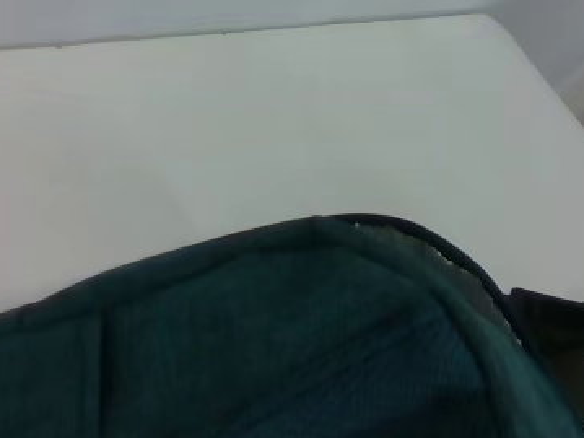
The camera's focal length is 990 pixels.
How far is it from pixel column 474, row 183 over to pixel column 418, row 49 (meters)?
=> 0.123
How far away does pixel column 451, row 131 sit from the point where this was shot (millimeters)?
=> 715
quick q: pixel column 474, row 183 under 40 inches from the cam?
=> Yes
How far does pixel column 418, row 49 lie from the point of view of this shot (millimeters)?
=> 753
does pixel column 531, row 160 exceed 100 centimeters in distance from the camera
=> No
